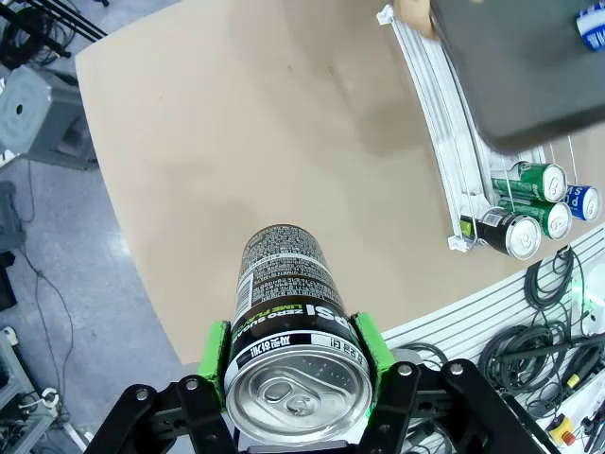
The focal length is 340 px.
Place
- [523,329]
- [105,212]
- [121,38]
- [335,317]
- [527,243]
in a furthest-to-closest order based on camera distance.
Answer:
1. [105,212]
2. [523,329]
3. [121,38]
4. [527,243]
5. [335,317]

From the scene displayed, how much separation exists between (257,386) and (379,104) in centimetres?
44.4

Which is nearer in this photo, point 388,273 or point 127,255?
point 388,273

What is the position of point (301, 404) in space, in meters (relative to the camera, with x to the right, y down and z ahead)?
(0.000, 0.060, 0.109)

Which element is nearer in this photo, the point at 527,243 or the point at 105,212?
the point at 527,243

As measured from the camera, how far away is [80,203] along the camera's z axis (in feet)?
4.25

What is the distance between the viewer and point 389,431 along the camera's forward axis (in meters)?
0.08

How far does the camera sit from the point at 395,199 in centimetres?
48.8

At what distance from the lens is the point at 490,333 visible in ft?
2.34

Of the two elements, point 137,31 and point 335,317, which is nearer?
point 335,317

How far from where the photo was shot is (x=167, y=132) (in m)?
0.45

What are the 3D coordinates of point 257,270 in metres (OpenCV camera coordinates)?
(-0.021, 0.019, 0.165)

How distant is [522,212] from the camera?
422 mm

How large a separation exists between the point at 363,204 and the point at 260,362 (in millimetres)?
404

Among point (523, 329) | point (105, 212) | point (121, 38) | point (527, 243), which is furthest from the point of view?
point (105, 212)

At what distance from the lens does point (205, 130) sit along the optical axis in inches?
17.81

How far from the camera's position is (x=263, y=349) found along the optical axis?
106mm

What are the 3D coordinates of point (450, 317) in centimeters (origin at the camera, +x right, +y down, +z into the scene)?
(32.9, 19.0, 69.4)

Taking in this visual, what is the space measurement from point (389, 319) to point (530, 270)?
17.06 inches

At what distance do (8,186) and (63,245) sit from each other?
0.45 m

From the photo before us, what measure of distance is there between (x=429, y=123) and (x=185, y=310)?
1.518ft

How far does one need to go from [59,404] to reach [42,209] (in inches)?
44.79

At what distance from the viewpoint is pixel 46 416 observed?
1342mm
